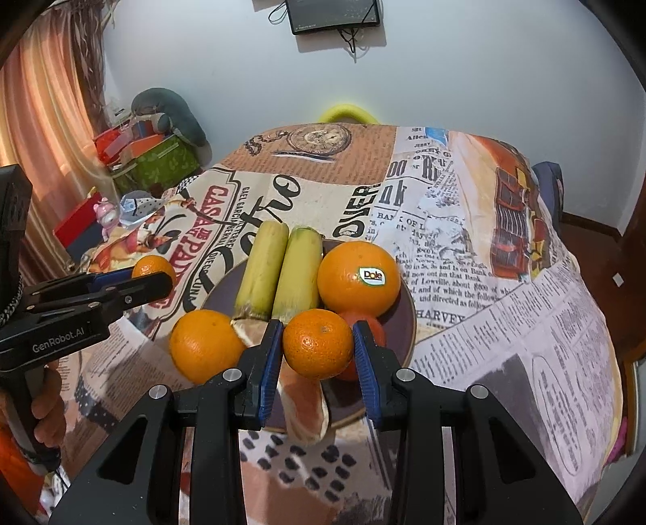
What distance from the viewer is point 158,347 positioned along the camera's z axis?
21.8 centimetres

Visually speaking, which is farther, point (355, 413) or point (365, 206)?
point (365, 206)

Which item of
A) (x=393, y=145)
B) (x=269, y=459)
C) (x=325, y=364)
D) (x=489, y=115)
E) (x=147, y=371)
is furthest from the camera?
(x=489, y=115)

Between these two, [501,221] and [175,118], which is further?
[175,118]

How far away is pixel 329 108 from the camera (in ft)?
3.48

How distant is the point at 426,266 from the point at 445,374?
11.8 cm

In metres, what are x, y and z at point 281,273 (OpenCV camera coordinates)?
(-0.031, 0.005, 0.225)

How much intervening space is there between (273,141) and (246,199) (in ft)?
0.52

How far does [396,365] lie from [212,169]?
1.536 feet

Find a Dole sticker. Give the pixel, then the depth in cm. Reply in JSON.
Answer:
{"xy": [373, 276], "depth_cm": 17.5}

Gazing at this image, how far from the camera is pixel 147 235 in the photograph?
0.32m

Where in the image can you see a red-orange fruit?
[378,331]

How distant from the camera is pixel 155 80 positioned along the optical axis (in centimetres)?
103.2

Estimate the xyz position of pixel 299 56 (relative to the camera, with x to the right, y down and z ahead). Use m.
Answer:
(-0.078, -1.014, 0.880)

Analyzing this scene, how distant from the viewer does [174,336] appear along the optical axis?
0.16 metres

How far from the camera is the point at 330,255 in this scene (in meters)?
0.20

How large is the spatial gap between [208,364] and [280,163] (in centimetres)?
37.7

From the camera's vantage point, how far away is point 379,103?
3.209 ft

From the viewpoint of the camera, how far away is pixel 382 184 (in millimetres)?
340
